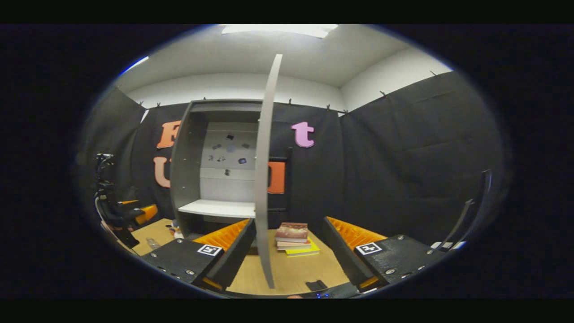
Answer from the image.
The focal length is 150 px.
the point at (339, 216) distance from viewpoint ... 40.2 inches.
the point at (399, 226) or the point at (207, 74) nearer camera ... The point at (399, 226).
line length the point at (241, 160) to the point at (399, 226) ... 43.3 inches.
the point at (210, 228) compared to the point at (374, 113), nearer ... The point at (210, 228).
